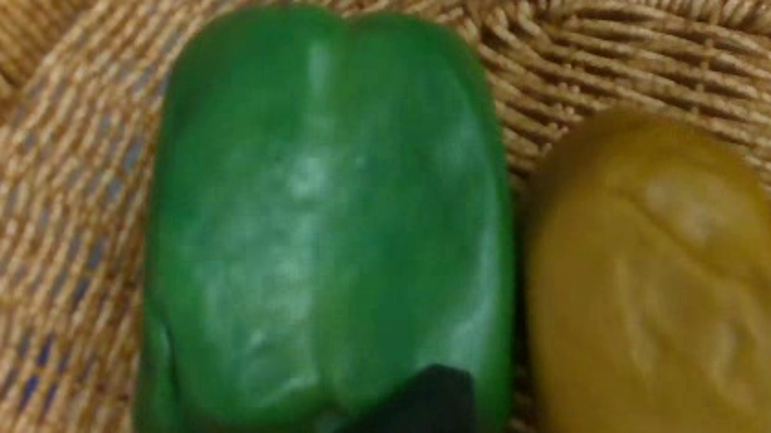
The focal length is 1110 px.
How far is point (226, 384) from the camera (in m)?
0.161
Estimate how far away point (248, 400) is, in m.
0.161
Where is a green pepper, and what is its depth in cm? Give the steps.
Position in the image: (329, 254)
Opposite edges: (147, 233), (511, 233)
Size in pixels = 511 - 147 = 364 px
Physical size ≈ 5.4 cm
Distance = focal length * physical size / size in pixels = 1110 * 5.4 / 364 = 16.5 cm
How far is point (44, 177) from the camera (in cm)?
19.1
